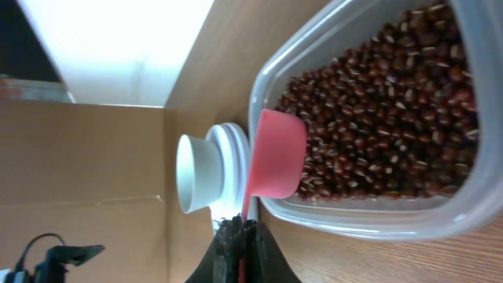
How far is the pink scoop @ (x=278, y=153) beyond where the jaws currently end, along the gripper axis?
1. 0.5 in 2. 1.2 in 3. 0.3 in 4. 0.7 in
2.
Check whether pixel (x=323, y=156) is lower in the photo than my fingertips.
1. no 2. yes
1.
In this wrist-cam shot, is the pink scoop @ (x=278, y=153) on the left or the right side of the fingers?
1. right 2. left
1.
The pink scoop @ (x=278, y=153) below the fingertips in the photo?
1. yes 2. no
2.
